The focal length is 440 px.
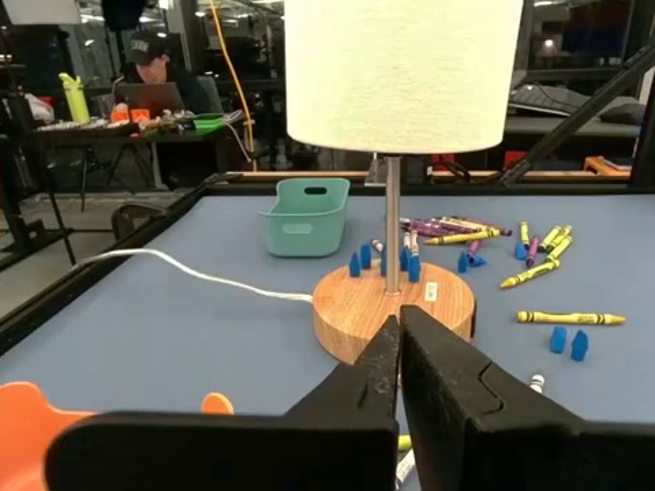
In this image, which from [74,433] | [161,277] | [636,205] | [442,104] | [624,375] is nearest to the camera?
[74,433]

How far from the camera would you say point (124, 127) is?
2.118 m

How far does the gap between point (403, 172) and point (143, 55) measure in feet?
7.388

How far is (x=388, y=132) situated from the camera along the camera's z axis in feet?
0.854

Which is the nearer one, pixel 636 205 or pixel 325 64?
pixel 325 64

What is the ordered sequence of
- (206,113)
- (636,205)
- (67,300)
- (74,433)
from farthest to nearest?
1. (206,113)
2. (636,205)
3. (67,300)
4. (74,433)

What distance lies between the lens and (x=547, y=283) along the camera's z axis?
450 millimetres

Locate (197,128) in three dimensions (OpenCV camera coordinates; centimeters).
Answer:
(-63.6, -57.1, 219.2)

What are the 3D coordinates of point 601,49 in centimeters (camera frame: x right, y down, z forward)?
(229.7, -164.5, 359.6)

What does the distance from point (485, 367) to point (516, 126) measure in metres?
1.062

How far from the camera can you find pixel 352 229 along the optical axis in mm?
608

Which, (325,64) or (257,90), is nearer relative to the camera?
(325,64)

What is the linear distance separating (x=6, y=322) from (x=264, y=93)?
3.240m

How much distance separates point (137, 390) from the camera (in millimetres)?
338

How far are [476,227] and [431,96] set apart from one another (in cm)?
36.3

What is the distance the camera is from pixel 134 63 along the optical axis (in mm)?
2478

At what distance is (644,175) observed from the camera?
0.667 metres

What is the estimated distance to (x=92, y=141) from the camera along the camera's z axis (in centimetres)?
215.2

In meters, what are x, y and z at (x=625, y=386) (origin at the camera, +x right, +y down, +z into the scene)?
(0.217, 0.103, 0.309)

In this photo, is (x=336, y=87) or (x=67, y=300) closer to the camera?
(x=336, y=87)

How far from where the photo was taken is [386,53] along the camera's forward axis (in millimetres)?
243

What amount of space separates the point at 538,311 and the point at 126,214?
55.7 cm

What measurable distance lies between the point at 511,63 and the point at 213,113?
2.437 metres
